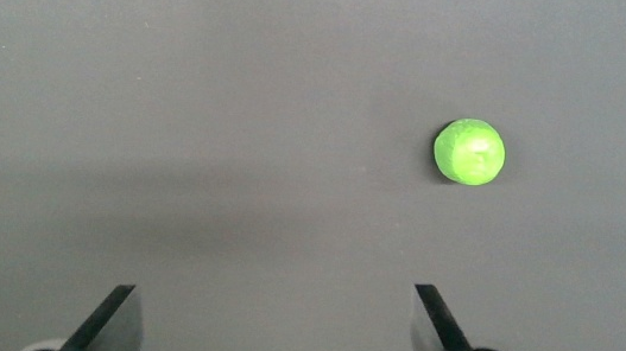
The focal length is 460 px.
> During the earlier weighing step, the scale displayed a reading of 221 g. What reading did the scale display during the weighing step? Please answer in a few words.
221 g
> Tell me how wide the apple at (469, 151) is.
approximately 3.1 inches
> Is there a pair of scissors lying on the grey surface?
No, there is no pair of scissors on the grey surface.
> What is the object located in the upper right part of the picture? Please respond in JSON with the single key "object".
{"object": "bright green, rounded, apple-like item"}
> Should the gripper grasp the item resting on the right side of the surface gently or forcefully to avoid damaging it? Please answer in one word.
Gently
